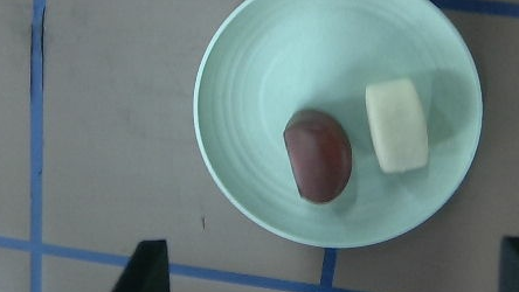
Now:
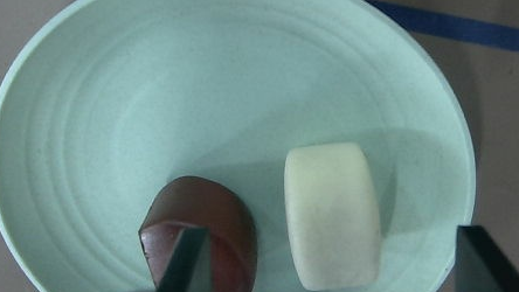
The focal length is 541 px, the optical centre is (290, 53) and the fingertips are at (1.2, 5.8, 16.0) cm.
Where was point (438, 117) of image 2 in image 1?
[456, 59]
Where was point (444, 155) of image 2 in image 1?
[462, 84]
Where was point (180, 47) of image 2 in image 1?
[299, 28]
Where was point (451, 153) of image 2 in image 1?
[466, 82]
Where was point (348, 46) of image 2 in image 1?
[398, 18]
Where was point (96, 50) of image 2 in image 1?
[252, 32]
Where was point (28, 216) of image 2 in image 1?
[212, 139]
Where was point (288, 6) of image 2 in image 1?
out of view
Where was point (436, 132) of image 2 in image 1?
[455, 69]
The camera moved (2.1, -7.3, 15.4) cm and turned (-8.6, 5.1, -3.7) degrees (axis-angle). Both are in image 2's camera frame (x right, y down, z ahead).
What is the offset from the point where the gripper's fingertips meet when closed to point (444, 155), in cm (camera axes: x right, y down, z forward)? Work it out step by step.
In image 1: (462, 84)
Lens distortion: small
Corrected for the turn = (462, 84) rotated by (8.6, -5.1, 3.7) degrees = (411, 12)
Shift in y = 12 - 155 = -143 px
Pixels from centre = 12 - 53 = -41 px
Depth = (focal length * move down - pixels from centre * move ahead) / shift = (541 * (-7.3) - (-41) * 15.4) / (-143) = (-3949.3 - (-631.4)) / (-143) = -3317.9 / (-143) = 23.2 cm
Right of the camera = (x - centre x) * depth / focal length = (444 - 290) * 23.2 / 541 = 6.6 cm
Down from the camera = (y - centre y) * depth / focal length = (155 - 53) * 23.2 / 541 = 4.4 cm
Offset = (right, down, depth) - fingertips = (6.6, 4.4, 23.2) - (1.2, 5.8, 16.0) = (5.4, -1.4, 7.2) cm
Is that point where the fingertips would close? no
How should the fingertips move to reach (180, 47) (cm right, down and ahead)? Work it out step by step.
In image 1: (299, 28)
Lens distortion: small
Corrected for the turn = (299, 28) rotated by (8.6, -5.1, 3.7) degrees = (255, -56)
Shift in y = -56 - 47 = -103 px
Pixels from centre = -56 - 53 = -109 px
Depth = (focal length * move down - pixels from centre * move ahead) / shift = (541 * (-7.3) - (-109) * 15.4) / (-103) = (-3949.3 - (-1678.6)) / (-103) = -2270.7 / (-103) = 22.0 cm
Right of the camera = (x - centre x) * depth / focal length = (180 - 290) * 22.0 / 541 = -4.5 cm
Down from the camera = (y - centre y) * depth / focal length = (47 - 53) * 22.0 / 541 = -0.2 cm
Offset = (right, down, depth) - fingertips = (-4.5, -0.2, 22.0) - (1.2, 5.8, 16.0) = (-5.7, -6.0, 6.0) cm
Is that point where the fingertips would close? no
